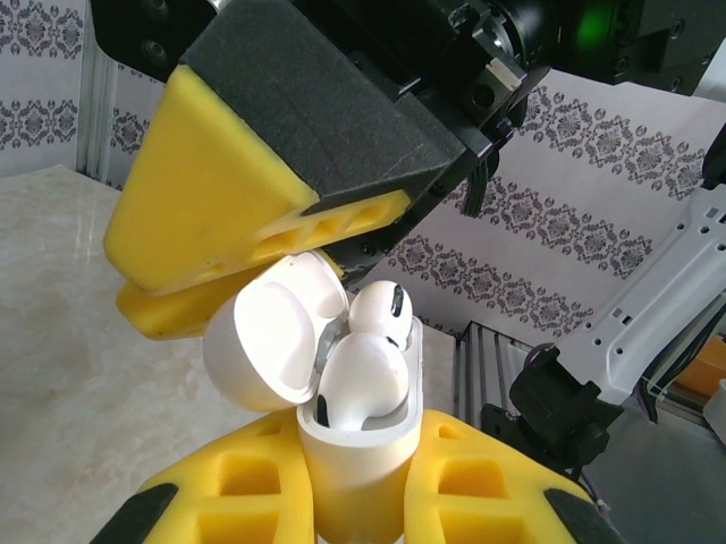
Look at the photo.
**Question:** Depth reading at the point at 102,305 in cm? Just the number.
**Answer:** 48.9

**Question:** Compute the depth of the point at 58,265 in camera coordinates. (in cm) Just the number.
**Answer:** 51.9

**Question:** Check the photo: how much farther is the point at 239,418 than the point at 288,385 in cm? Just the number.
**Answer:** 35.0

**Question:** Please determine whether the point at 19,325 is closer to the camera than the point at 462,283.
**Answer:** Yes

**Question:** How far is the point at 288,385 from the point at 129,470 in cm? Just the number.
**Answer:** 34.4

